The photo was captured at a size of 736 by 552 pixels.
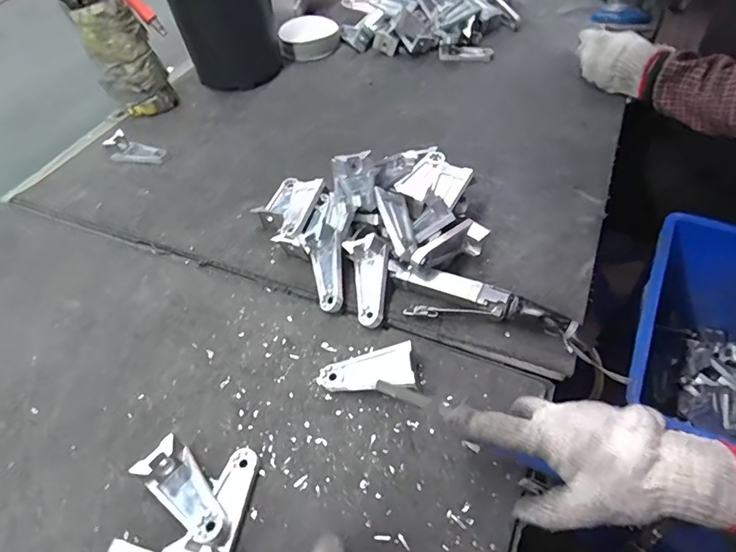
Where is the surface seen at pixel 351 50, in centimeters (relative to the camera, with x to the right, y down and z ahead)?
(-3.2, -44.8, 93.6)

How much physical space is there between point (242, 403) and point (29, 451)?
0.682 ft

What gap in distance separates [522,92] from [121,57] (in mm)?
660

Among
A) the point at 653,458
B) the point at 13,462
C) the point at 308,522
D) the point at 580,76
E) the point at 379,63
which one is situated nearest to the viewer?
the point at 653,458

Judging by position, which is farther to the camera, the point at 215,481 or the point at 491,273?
the point at 491,273

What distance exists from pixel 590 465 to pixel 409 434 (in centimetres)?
15.5

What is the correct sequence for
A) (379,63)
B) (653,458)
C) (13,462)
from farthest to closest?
1. (379,63)
2. (13,462)
3. (653,458)

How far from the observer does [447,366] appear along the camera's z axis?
18.62 inches

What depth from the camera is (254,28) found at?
2.704 ft

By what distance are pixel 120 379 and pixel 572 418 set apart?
17.31 inches

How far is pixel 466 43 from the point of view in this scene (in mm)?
905

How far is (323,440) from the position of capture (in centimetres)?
43.9

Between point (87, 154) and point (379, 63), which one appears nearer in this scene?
point (87, 154)

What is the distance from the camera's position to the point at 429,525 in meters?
0.39

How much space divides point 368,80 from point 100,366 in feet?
2.09

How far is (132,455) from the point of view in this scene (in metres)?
0.45

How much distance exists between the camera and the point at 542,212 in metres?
0.59

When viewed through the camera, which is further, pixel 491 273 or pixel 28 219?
pixel 28 219

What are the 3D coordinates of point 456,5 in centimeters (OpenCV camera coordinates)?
(16.3, -49.9, 86.9)

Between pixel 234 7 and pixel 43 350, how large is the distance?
60.2 centimetres

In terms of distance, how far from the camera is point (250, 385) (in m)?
0.48

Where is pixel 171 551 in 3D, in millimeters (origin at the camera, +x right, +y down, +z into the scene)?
(-154, 215, 368)

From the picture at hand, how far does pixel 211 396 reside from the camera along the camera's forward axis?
0.48 meters
